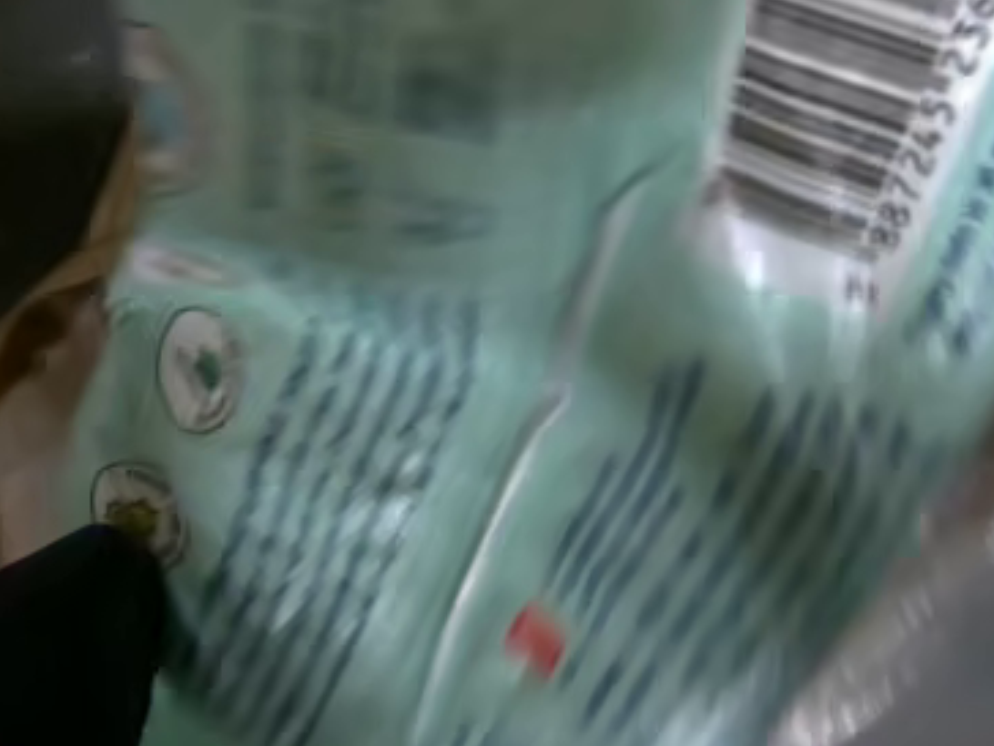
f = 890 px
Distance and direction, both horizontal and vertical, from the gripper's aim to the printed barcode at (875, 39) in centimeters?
right: 2.0, then up: 6.0
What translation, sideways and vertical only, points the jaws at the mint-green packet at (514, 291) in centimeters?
left: 0.4, then up: 3.9
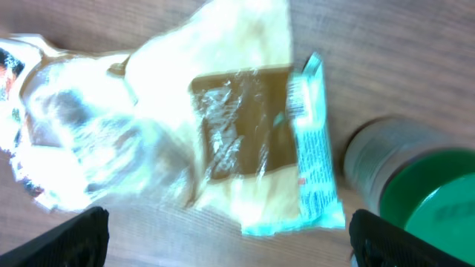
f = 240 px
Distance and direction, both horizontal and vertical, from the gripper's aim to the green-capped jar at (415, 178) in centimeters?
right: 9.0, then up: 0.1
